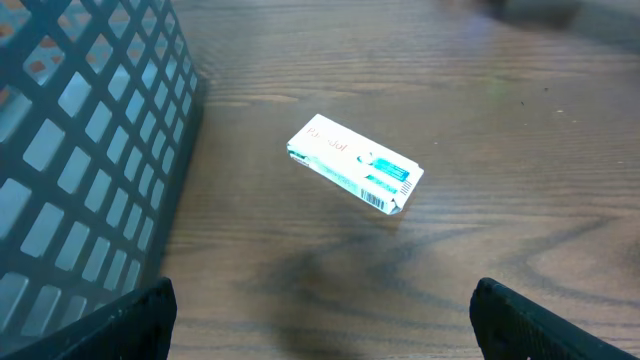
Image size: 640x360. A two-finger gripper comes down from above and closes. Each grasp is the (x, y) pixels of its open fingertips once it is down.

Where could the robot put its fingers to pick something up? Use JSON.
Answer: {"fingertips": [[342, 204], [379, 142]]}

